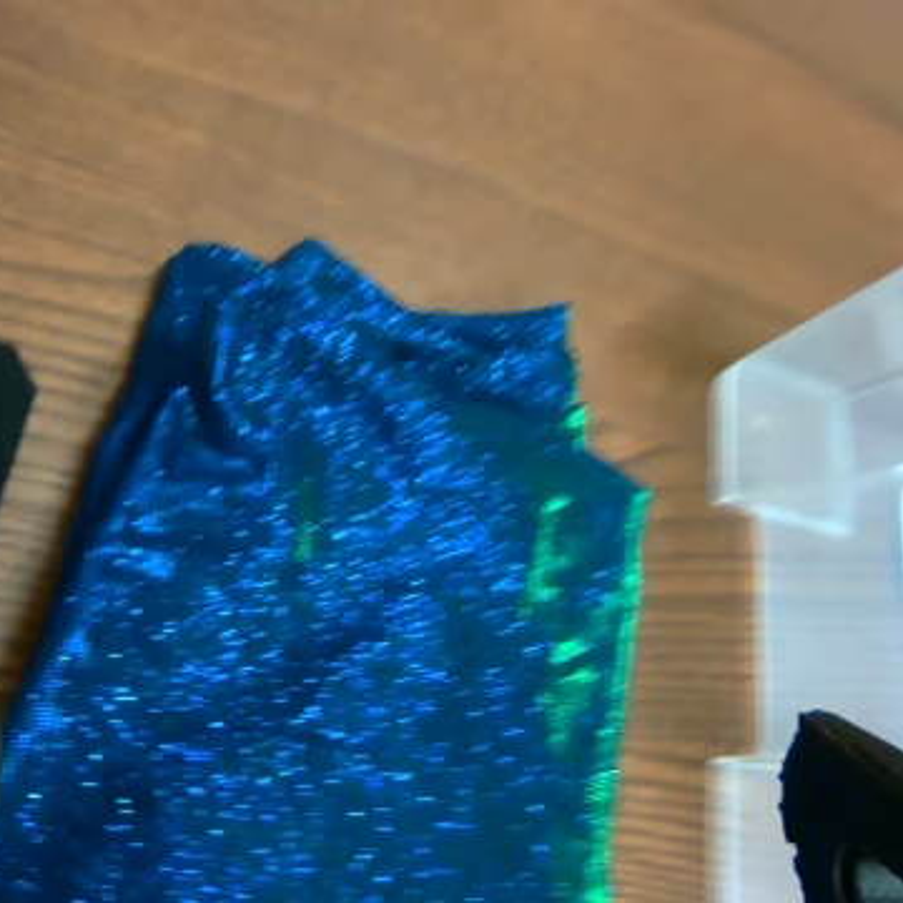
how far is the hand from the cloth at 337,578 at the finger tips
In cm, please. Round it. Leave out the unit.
15
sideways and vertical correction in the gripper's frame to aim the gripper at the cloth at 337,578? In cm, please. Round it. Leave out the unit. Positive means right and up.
(-1, -7)
